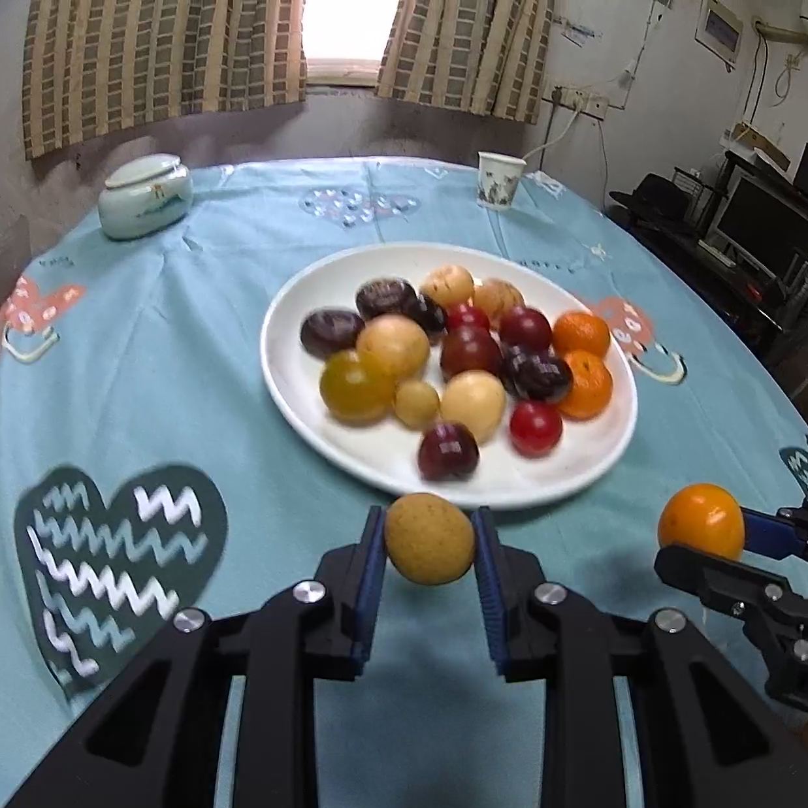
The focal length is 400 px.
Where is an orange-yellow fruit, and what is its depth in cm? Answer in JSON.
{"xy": [701, 529], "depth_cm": 11.6}
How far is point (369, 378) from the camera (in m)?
0.212
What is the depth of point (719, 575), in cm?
10.2
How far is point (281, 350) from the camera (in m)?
0.236
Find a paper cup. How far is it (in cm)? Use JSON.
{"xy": [499, 179], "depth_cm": 50.4}
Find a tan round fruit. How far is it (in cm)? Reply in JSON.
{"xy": [430, 548], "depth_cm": 10.3}
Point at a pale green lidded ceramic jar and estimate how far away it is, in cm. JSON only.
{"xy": [145, 194], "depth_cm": 33.3}
